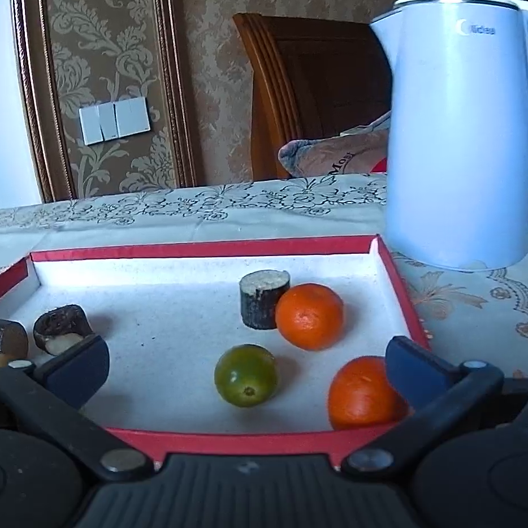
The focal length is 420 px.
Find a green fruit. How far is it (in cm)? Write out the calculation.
Position in the image: (245, 369)
Edge pixels: (214, 382), (276, 369)
Span in pixels = √((276 - 214)² + (382 - 369)²) = 63 px
Real span ≈ 3.2 cm
Distance = focal length · real span / span in pixels = 420 · 3.2 / 63 = 21.3 cm
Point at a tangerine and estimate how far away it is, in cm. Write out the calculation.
Position in the image: (308, 311)
Edge pixels: (275, 316), (343, 316)
Span in pixels = 343 - 275 = 68 px
Real span ≈ 4.1 cm
Distance = focal length · real span / span in pixels = 420 · 4.1 / 68 = 25.3 cm
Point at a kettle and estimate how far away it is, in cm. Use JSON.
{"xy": [468, 173], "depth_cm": 30.2}
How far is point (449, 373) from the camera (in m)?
0.088
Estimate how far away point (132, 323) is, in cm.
29.9
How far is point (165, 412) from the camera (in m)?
0.214
